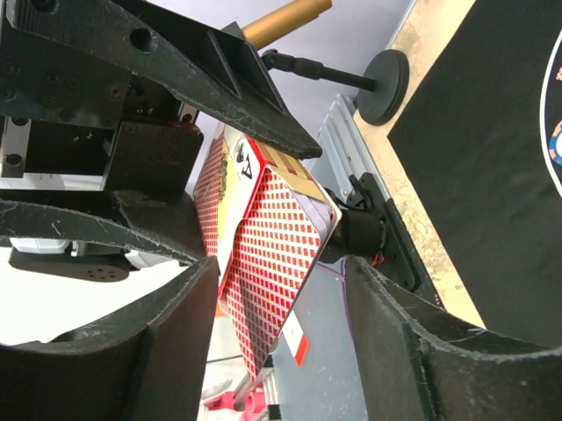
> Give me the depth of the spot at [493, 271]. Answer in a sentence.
I'd say 0.362 metres.
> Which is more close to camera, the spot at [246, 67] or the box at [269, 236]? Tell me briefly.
Going with the box at [269, 236].
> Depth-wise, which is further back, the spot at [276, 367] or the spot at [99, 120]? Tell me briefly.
Looks like the spot at [276, 367].
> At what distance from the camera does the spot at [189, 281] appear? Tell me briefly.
Maybe 0.109 metres.
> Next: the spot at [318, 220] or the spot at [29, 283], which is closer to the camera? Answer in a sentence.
The spot at [318, 220] is the nearer one.
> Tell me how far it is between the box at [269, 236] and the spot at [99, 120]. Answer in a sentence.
I get 0.105 metres.
